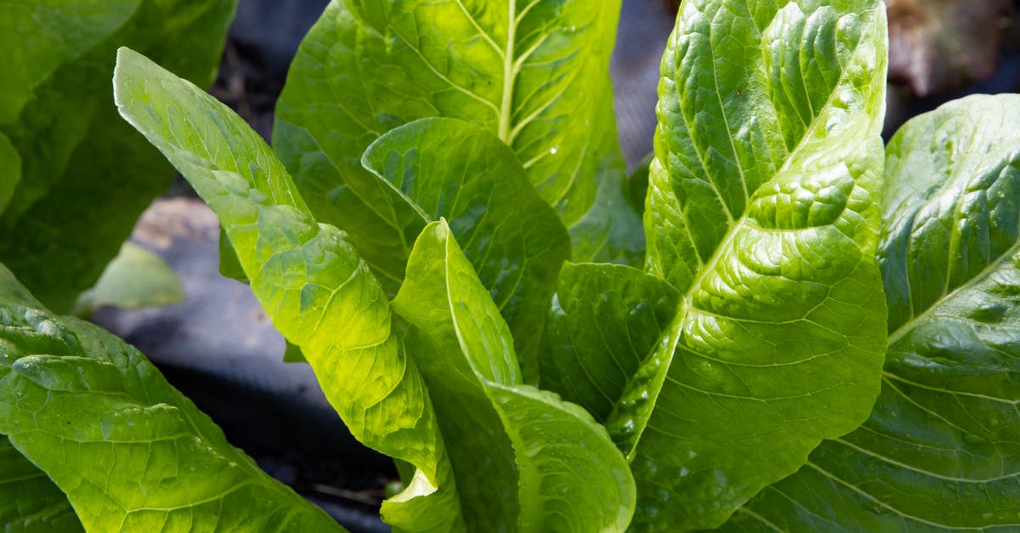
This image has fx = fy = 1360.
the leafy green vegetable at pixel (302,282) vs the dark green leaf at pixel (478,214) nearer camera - the leafy green vegetable
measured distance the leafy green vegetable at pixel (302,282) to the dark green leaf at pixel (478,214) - 10 cm
